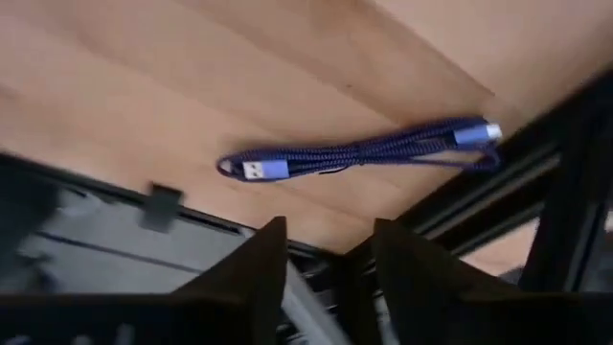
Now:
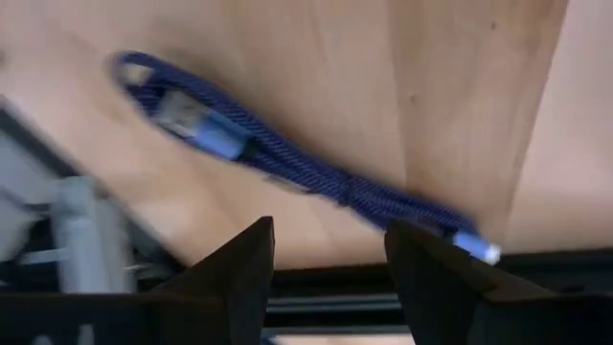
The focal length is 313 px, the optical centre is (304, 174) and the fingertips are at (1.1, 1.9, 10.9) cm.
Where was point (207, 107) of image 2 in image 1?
[259, 161]
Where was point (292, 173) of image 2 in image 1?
[322, 165]
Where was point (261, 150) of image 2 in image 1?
[297, 163]
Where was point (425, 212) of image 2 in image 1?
[419, 135]
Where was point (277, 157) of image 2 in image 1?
[307, 161]
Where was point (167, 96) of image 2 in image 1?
[244, 167]
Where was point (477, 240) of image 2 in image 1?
[472, 130]
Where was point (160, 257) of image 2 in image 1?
[320, 258]
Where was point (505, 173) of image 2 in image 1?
[451, 76]
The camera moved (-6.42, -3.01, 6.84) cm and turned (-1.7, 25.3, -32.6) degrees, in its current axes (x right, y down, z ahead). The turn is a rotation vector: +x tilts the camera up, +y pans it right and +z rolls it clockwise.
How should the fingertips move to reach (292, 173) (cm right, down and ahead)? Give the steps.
Match in image 1: (322, 165)
Lens distortion: small
Corrected for the turn = (322, 165) rotated by (1.7, -25.3, 32.6) degrees = (191, 126)
Shift in x = 191 − 292 = -101 px
Pixels from centre = 191 − 304 = -113 px
Depth = (focal length × move right − pixels from centre × move ahead) ÷ shift = (313 × (-6.42) − (-113) × 6.84) ÷ (-101) = (-2009.46 − (-772.92)) ÷ (-101) = -1236.54 ÷ (-101) = 12.2 cm
Right of the camera = (x − centre x) × depth ÷ focal length = (292 − 304) × 12.2 ÷ 313 = -0.5 cm
Down from the camera = (y − centre y) × depth ÷ focal length = (173 − 174) × 12.2 ÷ 313 = 0.0 cm
From the fingertips = (right, down, depth) − fingertips = (-0.5, 0.0, 12.2) − (1.1, 1.9, 10.9) = (-1.6, -1.9, 1.3) cm
Between the fingers? no
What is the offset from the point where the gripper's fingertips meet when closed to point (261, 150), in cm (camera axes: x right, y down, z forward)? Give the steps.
Match in image 1: (297, 163)
Lens distortion: small
Corrected for the turn = (297, 163) rotated by (1.7, -25.3, 32.6) degrees = (167, 108)
Shift in x = 167 − 261 = -94 px
Pixels from centre = 167 − 304 = -137 px
Depth = (focal length × move right − pixels from centre × move ahead) ÷ shift = (313 × (-6.42) − (-137) × 6.84) ÷ (-94) = (-2009.46 − (-937.08)) ÷ (-94) = -1072.38 ÷ (-94) = 11.4 cm
Right of the camera = (x − centre x) × depth ÷ focal length = (261 − 304) × 11.4 ÷ 313 = -1.6 cm
Down from the camera = (y − centre y) × depth ÷ focal length = (150 − 174) × 11.4 ÷ 313 = -0.9 cm
From the fingertips = (right, down, depth) − fingertips = (-1.6, -0.9, 11.4) − (1.1, 1.9, 10.9) = (-2.7, -2.8, 0.5) cm
Between the fingers? no
